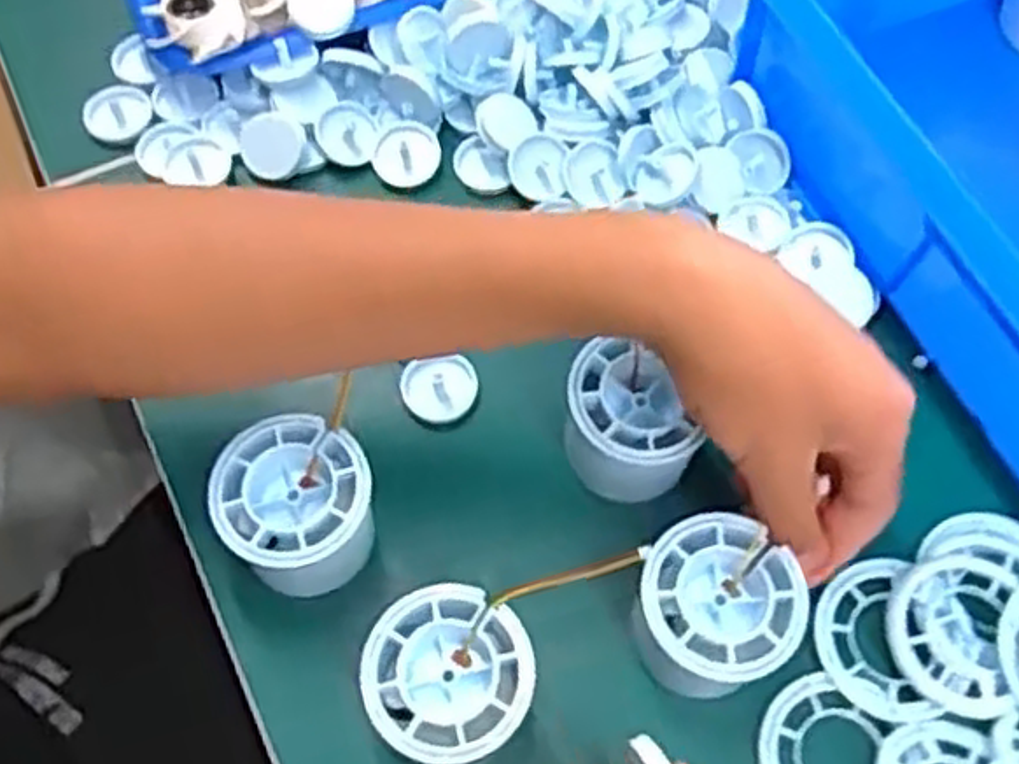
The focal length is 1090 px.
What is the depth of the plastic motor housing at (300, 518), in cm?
40.9
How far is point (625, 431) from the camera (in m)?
0.403
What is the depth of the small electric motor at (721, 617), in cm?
39.0
